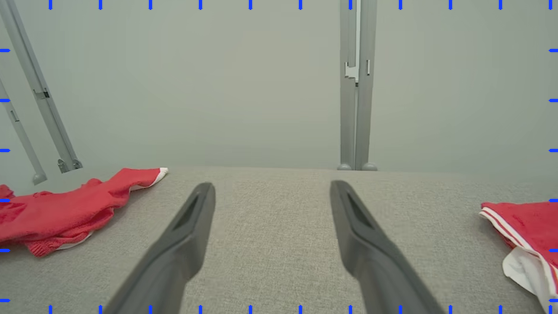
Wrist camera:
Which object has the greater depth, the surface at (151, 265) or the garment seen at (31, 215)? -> garment seen at (31, 215)
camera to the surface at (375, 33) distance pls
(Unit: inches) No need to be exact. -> 27
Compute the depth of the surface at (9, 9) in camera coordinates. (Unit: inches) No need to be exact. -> 33
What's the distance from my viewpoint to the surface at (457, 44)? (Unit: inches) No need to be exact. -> 25
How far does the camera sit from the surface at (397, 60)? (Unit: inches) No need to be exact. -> 27
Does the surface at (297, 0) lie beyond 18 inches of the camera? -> Yes
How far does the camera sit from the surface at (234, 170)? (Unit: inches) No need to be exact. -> 21
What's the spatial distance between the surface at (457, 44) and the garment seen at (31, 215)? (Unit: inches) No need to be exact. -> 33
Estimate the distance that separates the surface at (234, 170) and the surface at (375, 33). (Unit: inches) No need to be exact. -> 18
